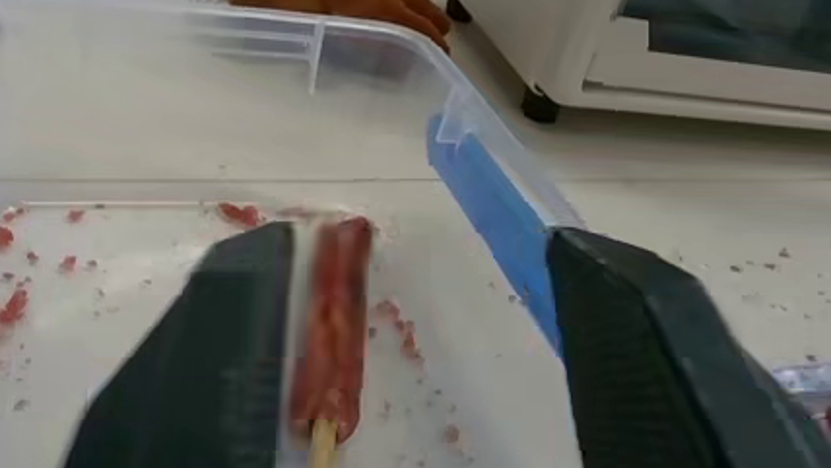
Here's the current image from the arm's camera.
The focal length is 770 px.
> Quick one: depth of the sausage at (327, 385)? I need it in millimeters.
Looks like 187 millimeters.
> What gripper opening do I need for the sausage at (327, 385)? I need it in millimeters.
It measures about 16 millimeters.
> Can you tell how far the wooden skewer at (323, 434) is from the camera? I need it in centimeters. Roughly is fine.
Around 18 centimeters.
